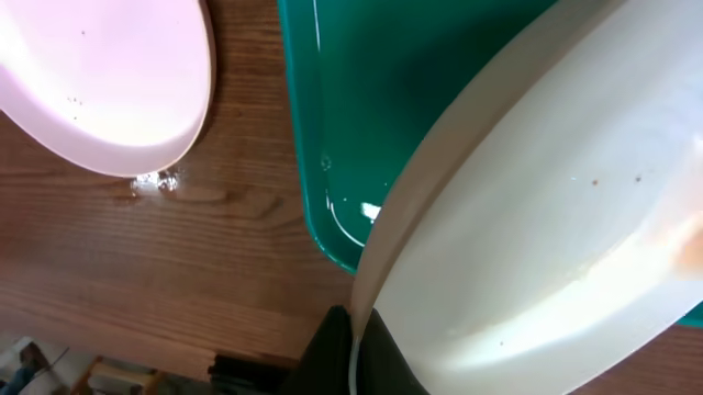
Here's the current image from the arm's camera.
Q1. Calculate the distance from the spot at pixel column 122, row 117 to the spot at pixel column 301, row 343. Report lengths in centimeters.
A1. Straight line: 23 cm.

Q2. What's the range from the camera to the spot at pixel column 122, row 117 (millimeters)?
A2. I'd say 242 mm.

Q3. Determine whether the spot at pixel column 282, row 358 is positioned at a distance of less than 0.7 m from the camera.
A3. yes

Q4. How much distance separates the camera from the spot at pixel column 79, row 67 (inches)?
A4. That's 9 in.

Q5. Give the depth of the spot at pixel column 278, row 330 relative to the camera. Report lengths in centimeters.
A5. It's about 33 cm away.

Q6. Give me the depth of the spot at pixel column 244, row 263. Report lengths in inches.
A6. About 11 in from the camera.

